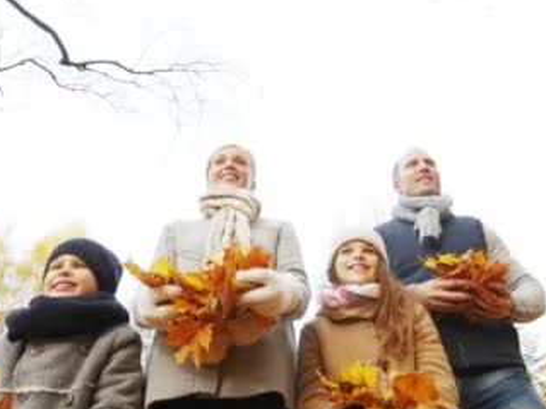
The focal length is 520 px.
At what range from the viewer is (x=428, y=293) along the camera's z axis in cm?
260

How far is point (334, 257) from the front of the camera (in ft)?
9.50

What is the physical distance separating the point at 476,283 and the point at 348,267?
65 cm

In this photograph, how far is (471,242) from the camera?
297cm

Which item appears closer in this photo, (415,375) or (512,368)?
(415,375)

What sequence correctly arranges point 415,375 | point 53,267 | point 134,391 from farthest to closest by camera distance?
point 53,267 > point 134,391 > point 415,375

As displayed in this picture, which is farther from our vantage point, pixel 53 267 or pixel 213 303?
pixel 53 267

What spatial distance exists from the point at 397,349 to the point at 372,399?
1.79 ft

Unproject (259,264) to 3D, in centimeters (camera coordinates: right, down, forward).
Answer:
(-5, 24, 213)

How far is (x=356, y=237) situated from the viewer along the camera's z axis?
2.84 m

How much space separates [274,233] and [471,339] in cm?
115

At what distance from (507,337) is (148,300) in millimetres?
1780

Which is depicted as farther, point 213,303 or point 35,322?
point 35,322

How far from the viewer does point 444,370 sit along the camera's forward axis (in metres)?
2.30

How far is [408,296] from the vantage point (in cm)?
259

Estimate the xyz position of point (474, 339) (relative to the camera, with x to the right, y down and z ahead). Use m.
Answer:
(1.02, 0.68, 2.58)

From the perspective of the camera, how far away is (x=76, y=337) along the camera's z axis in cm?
245

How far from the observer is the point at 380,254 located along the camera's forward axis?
9.25 ft

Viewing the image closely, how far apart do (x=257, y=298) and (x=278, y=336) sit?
411 millimetres

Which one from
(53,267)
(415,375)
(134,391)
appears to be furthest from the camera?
(53,267)

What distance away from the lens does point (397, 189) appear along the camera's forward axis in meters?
3.37

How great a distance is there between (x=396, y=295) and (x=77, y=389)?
4.94 ft

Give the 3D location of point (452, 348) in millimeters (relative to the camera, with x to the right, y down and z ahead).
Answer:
(913, 728, 2597)
